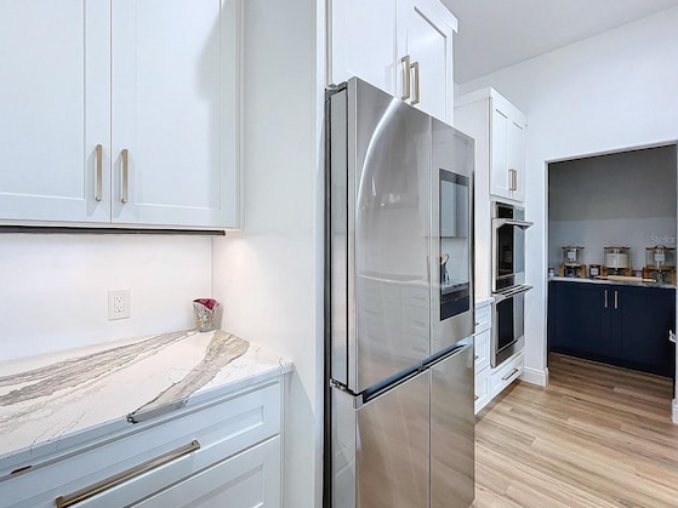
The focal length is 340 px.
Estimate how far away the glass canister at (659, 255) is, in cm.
351.0
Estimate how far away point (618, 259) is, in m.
3.82
